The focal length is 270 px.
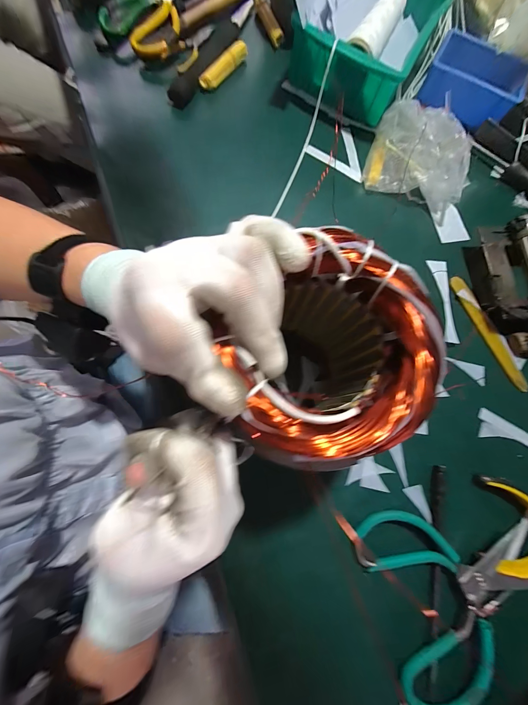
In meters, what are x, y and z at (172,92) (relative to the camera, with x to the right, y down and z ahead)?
(-0.129, -0.370, 0.376)

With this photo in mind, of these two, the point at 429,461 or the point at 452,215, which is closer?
the point at 429,461

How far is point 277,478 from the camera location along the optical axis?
302 mm

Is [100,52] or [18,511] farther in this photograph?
[100,52]

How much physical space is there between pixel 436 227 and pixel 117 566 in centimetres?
50.0

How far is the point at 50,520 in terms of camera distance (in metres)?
0.233

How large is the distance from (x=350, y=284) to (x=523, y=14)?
1.812 feet

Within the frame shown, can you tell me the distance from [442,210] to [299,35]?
31.0cm

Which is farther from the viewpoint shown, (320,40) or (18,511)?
(320,40)

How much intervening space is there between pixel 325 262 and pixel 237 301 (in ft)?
0.253

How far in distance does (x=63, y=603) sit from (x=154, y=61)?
63.8 cm

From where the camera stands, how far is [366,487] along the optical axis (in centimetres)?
28.9

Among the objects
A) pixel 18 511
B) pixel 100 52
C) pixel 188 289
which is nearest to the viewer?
pixel 188 289

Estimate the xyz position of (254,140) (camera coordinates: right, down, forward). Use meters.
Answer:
(-0.014, -0.348, 0.434)

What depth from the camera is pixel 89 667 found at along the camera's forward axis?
16.5cm

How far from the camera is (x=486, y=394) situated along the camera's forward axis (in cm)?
32.9

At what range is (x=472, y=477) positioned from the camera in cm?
30.6

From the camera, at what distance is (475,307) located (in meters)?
0.349

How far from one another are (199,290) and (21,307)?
2.384 feet

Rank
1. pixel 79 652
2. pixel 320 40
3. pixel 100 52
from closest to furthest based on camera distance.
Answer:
pixel 79 652, pixel 320 40, pixel 100 52

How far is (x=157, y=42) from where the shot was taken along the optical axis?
386mm

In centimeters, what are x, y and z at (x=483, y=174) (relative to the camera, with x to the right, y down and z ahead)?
(35.6, -28.7, 42.3)

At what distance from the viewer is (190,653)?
2.729 feet
